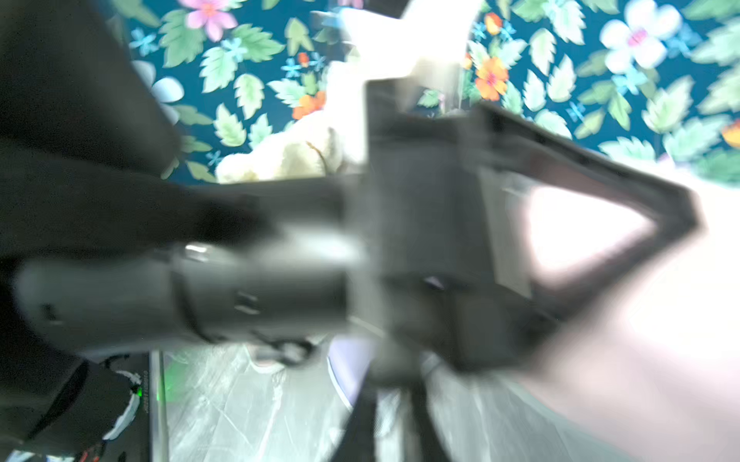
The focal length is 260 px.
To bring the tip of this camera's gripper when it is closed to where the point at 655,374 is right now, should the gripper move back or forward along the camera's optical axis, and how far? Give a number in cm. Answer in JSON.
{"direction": "back", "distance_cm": 3.5}

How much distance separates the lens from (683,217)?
71 mm

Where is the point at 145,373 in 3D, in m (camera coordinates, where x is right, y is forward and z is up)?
(-0.263, 0.286, -0.153)

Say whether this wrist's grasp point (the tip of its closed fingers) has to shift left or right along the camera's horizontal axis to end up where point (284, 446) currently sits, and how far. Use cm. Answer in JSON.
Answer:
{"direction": "left", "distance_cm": 9.0}

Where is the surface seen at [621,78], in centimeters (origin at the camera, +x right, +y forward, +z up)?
(38.2, 41.3, 21.9)

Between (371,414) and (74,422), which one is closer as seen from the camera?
(371,414)

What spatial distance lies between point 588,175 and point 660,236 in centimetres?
2.5

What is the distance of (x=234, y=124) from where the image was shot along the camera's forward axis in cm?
47.7

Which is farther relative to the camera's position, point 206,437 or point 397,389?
point 206,437

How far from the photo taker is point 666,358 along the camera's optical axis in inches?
2.40

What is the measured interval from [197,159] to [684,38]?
0.766m

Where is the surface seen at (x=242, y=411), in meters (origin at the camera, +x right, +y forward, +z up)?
(-0.140, 0.257, -0.173)

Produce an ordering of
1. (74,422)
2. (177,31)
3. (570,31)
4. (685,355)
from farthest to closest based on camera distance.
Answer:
(570,31)
(177,31)
(74,422)
(685,355)

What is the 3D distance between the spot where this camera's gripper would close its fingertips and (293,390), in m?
0.223

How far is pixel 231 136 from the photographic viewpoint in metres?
0.483

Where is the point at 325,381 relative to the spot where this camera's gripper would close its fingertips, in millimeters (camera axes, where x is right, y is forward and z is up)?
(-59, 175, -102)

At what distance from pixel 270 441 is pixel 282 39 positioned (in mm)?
539

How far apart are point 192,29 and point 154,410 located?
1.536ft

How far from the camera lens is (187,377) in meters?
0.283

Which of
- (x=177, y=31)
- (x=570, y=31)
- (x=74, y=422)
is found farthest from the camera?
(x=570, y=31)

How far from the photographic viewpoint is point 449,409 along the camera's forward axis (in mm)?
245

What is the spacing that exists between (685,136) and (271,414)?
2.107ft

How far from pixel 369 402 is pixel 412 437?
16 mm

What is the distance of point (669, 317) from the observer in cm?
6.3

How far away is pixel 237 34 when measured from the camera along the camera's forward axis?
41.8cm

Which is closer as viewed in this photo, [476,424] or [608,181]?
[608,181]

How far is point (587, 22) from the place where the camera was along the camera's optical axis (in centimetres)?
42.0
